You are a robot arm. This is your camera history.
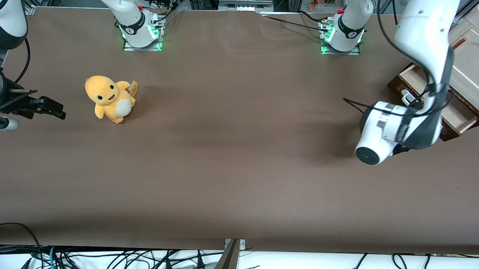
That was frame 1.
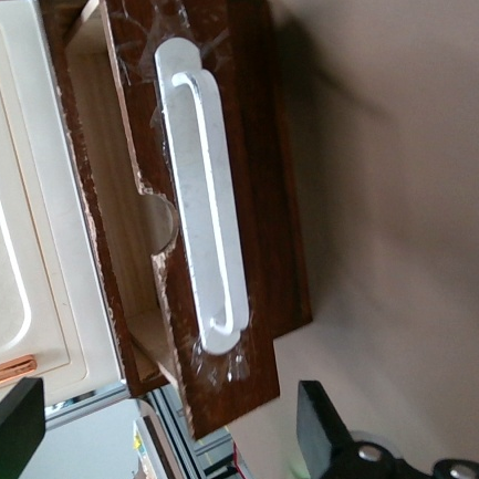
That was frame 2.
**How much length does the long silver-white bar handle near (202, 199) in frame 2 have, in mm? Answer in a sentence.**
The longest measurement of the long silver-white bar handle near (202, 199) in frame 2 is around 210 mm.

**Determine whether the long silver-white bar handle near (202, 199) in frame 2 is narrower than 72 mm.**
yes

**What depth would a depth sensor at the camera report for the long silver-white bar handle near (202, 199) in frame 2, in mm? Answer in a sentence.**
The z-distance from the camera to the long silver-white bar handle near (202, 199) in frame 2 is 277 mm.

